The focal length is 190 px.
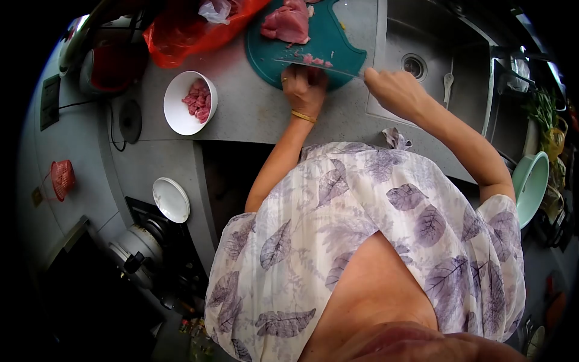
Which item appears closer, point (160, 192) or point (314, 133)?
point (314, 133)

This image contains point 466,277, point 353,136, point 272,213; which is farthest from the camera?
point 353,136

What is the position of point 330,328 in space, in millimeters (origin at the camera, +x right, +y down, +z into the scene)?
(22, 105, 117)

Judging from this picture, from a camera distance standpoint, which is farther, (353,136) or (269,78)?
(353,136)

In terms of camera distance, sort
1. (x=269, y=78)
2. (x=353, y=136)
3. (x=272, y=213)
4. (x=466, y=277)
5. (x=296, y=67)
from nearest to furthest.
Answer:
(x=466, y=277)
(x=272, y=213)
(x=296, y=67)
(x=269, y=78)
(x=353, y=136)

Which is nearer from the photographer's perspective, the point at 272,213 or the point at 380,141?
the point at 272,213

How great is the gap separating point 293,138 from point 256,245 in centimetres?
23.1

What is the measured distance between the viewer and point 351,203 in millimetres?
195

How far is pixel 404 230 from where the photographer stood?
0.525 feet

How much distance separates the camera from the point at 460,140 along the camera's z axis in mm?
196

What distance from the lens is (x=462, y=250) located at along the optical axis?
0.121m

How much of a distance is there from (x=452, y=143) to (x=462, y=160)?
0.037 meters

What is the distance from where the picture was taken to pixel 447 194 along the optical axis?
172mm

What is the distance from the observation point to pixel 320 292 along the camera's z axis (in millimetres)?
137

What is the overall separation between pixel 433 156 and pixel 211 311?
0.567m

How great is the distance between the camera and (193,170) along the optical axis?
0.498 metres

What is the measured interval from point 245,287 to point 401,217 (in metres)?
0.172

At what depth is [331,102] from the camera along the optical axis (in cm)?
37.7

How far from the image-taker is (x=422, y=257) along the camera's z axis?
0.141 meters

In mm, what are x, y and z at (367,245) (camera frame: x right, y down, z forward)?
(62, 48, 162)

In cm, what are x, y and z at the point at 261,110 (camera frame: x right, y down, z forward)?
(-9.4, -19.5, 40.0)

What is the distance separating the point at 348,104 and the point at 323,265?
1.161 feet

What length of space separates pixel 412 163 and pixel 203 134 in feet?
1.591
